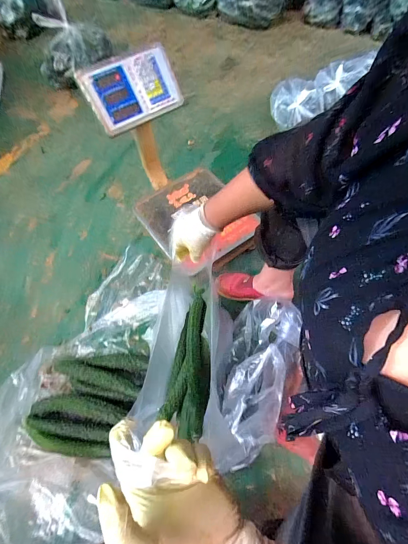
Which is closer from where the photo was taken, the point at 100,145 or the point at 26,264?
the point at 26,264

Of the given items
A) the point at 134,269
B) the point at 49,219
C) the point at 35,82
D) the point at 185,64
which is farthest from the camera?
the point at 185,64

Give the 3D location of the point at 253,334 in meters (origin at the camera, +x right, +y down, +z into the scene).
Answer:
(0.126, 0.160, 0.662)

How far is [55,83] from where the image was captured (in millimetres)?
1381

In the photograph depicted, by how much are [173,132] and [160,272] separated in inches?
27.38

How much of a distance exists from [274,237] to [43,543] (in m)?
0.686

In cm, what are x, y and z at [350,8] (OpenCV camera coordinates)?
(84.3, -150.3, 156.5)

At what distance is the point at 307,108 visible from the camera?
1.105m

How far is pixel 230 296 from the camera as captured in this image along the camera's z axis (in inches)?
30.82

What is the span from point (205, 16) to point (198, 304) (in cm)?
199.0

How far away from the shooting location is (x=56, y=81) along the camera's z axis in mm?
1373

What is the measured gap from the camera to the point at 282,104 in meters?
1.097

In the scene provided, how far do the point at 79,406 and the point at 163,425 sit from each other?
518 mm

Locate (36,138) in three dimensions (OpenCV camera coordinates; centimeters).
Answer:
(-72.1, -57.6, 124.8)

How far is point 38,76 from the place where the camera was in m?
1.458

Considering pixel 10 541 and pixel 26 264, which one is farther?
pixel 26 264

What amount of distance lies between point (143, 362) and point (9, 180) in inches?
36.41

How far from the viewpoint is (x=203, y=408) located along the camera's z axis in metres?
0.499

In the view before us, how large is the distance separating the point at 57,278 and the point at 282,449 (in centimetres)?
82.7

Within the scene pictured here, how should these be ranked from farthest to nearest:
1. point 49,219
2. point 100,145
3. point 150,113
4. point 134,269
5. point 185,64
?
point 185,64 > point 100,145 > point 49,219 > point 134,269 > point 150,113

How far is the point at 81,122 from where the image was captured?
1273 millimetres

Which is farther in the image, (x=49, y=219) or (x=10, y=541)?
(x=49, y=219)

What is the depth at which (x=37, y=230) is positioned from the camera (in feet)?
3.295
